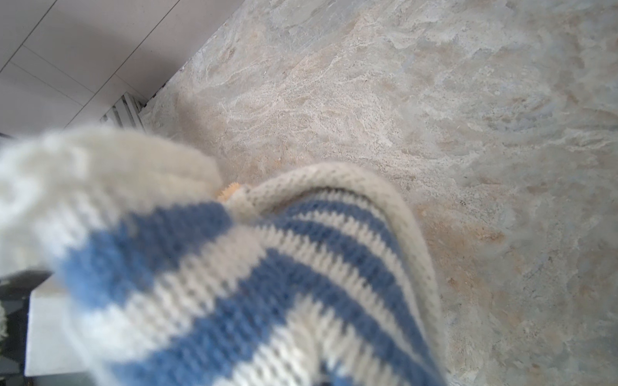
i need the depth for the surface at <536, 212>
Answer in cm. That's 29.0 cm.
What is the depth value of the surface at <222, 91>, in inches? 19.0 in or so.
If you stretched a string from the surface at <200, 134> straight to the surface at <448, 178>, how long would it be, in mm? Best guess: 397 mm.
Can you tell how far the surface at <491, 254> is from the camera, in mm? Roughly 288 mm.
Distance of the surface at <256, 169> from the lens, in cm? About 41.0 cm from the camera.
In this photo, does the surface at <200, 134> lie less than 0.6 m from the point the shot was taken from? Yep.
